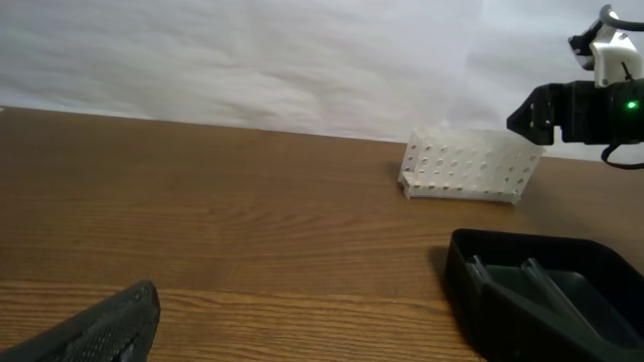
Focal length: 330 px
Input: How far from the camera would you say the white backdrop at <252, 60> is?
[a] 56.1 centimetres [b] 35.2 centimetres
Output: a
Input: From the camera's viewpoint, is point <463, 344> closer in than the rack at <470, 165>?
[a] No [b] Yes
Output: b
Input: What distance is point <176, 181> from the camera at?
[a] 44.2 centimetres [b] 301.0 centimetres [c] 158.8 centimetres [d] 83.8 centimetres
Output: a
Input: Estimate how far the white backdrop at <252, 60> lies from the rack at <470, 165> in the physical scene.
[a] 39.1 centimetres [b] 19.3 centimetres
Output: a
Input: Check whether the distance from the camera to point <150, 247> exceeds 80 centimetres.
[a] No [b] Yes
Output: a
